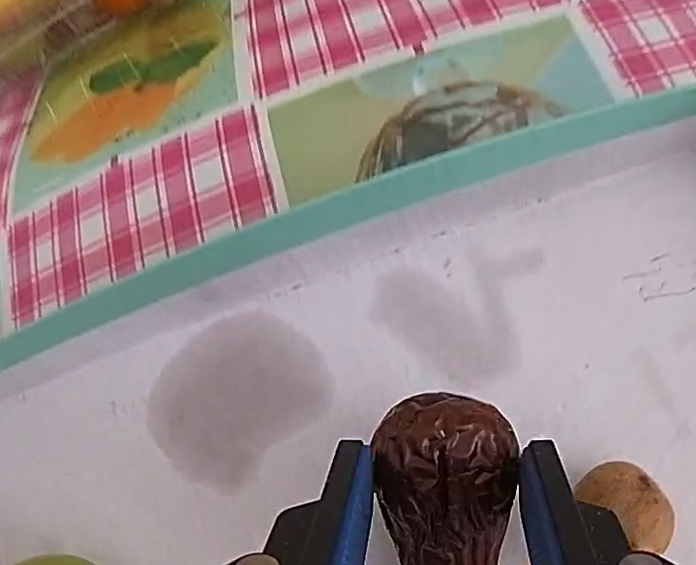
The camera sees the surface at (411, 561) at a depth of 11.3 centimetres.
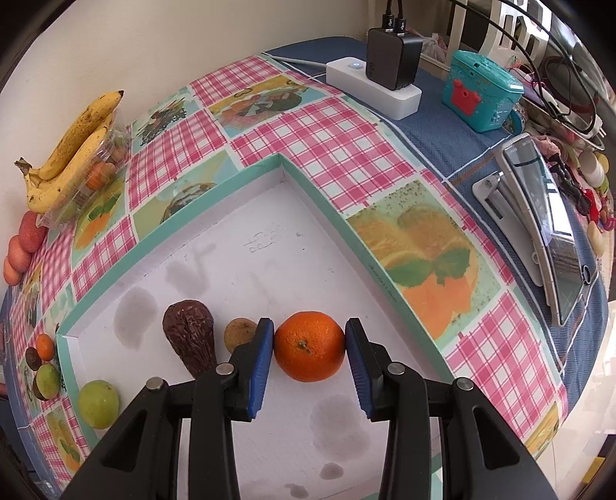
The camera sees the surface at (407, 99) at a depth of 17.3 centimetres.
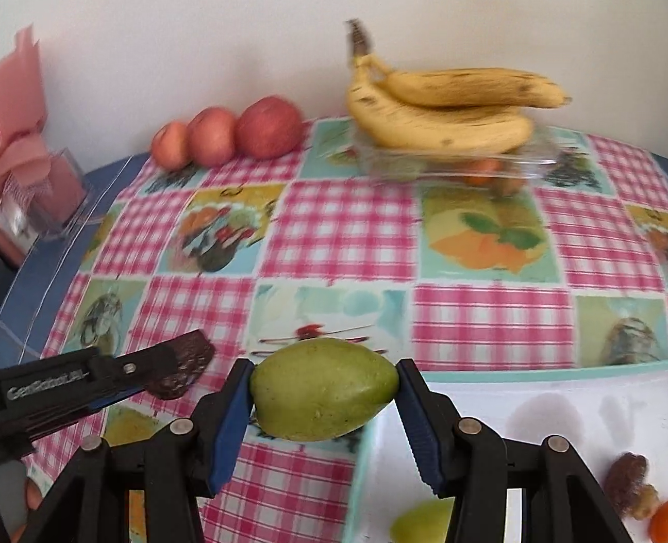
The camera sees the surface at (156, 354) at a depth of 14.6 centimetres.
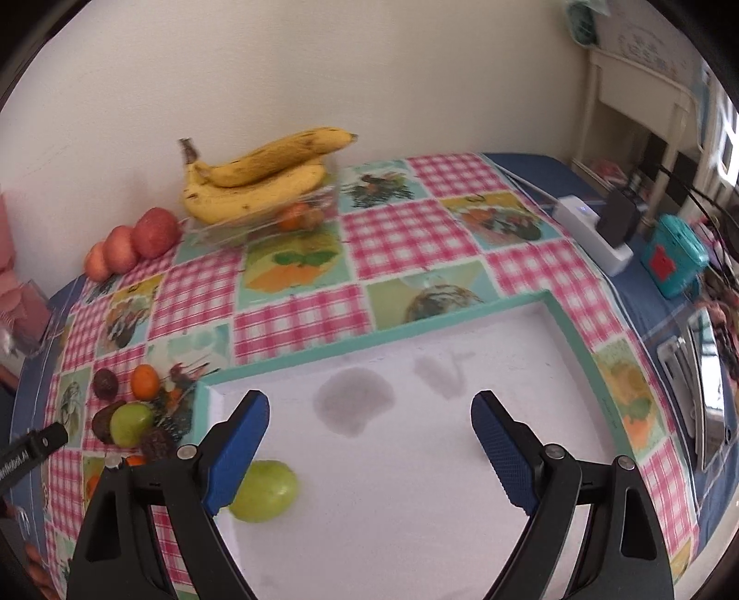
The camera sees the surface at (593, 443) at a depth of 14.3 centimetres.
